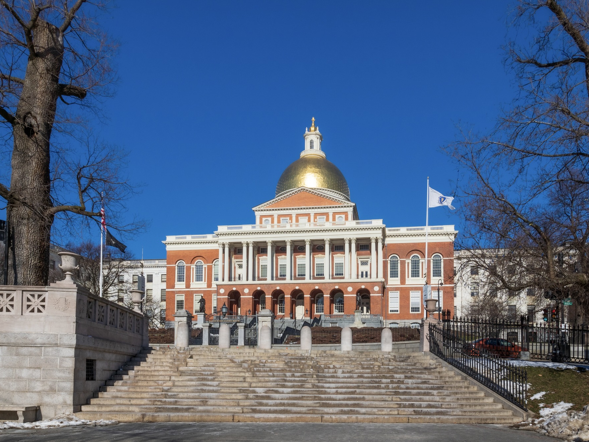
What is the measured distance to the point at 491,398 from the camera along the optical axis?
16.6 metres

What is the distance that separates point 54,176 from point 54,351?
4.96 meters

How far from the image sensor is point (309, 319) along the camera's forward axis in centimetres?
6851

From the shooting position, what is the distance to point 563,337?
20.8m

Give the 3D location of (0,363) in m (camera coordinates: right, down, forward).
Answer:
(-7.13, 3.46, 14.71)

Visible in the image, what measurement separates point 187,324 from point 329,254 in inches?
2201

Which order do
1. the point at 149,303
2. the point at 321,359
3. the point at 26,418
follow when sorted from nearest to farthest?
the point at 26,418 < the point at 321,359 < the point at 149,303

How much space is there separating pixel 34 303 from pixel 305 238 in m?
65.1

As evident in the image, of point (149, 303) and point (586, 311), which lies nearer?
point (586, 311)

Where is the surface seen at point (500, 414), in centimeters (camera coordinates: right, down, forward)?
(524, 493, 1545)

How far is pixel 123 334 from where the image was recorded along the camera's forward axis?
62.6ft

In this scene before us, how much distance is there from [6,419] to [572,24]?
17562mm

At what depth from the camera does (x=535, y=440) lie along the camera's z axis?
1272 centimetres

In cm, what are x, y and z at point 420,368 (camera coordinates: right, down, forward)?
(398, 467, 1919)

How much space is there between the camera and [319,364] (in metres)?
19.5

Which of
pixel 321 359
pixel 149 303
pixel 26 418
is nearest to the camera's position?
pixel 26 418

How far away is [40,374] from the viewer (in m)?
14.9

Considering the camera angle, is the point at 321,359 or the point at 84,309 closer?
the point at 84,309

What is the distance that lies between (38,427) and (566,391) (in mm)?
13341

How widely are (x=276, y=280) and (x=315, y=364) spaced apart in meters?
60.6

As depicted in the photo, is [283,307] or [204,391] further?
[283,307]

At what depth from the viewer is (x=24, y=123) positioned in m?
16.3

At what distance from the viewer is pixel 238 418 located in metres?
15.3
